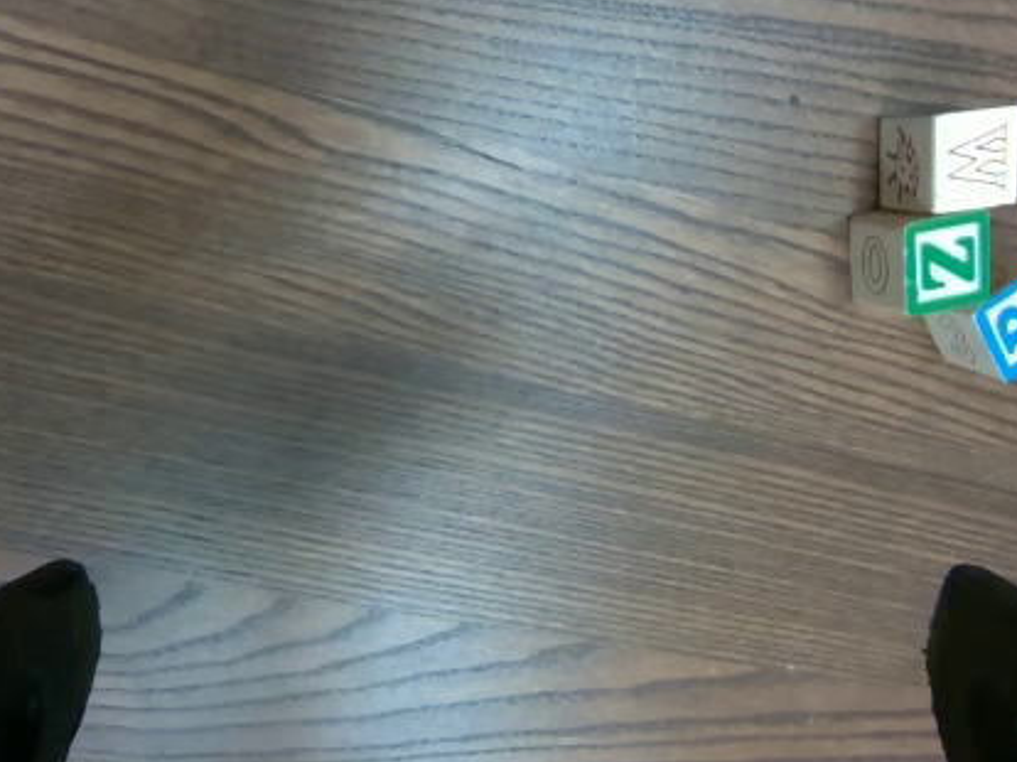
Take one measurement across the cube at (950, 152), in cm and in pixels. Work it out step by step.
Real size ≈ 2.9 cm
Endpoints: (950, 114), (950, 210)
Size in the image = 210 − 114 = 96 px
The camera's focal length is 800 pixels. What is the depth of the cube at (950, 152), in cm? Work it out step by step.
Distance from the camera = focal length × real size / size in the image = 800 × 2.9 / 96 = 24.2 cm
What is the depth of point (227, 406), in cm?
25.4
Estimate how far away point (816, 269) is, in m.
0.277
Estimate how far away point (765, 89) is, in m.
0.260
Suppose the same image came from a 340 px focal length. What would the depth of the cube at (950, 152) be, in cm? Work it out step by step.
Distance from the camera = focal length × real size / size in the image = 340 × 2.9 / 96 = 10.3 cm
